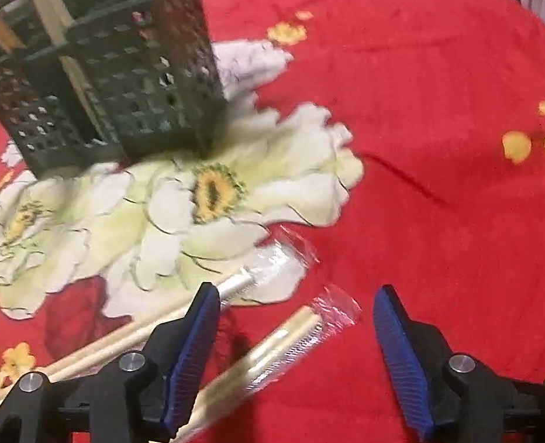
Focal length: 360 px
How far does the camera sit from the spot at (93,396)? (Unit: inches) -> The depth is 2.6 in.
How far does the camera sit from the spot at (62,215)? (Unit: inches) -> The depth is 8.0 in.
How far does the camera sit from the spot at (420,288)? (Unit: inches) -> The depth is 5.2 in.
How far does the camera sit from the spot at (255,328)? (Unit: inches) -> The depth is 5.4 in.
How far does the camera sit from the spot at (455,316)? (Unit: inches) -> The depth is 4.7 in.
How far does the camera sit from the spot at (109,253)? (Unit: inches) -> The depth is 7.0 in.
